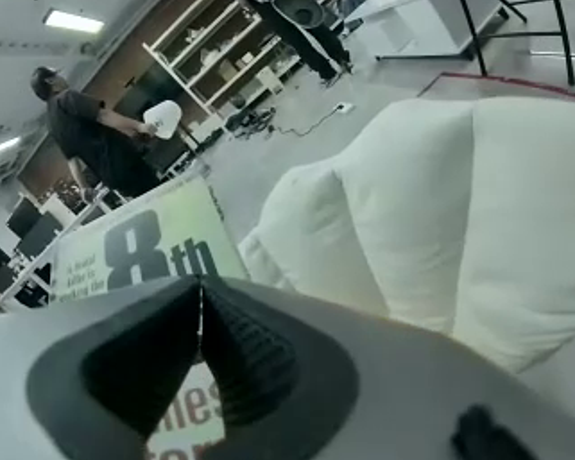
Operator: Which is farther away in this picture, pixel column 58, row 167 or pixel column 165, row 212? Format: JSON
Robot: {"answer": "pixel column 58, row 167"}
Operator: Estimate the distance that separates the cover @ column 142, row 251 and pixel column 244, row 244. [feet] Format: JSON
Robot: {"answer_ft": 1.5}
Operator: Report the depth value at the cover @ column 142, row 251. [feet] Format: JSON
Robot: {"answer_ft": 0.7}
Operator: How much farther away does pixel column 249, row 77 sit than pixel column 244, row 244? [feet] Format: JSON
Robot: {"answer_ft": 10.8}
